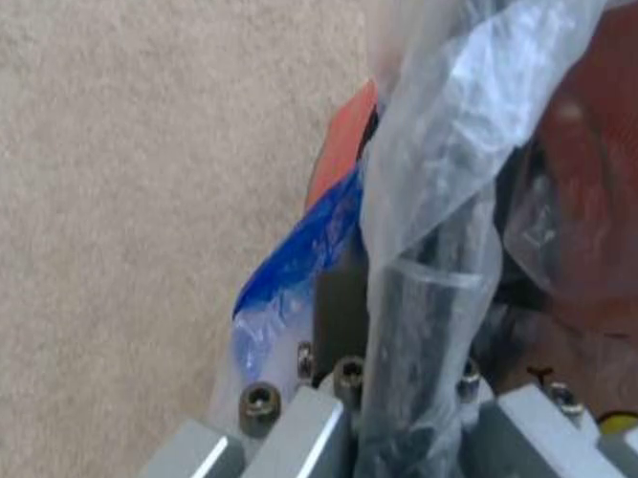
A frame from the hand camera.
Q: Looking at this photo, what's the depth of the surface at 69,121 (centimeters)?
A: 37.0 cm.
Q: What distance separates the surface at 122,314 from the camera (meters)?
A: 0.361 m.
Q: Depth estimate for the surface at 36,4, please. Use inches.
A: 14.8 in.
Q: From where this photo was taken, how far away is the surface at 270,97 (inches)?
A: 15.9 in.
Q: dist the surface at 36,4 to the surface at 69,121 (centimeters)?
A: 7.6 cm.
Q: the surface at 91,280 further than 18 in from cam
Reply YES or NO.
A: NO.
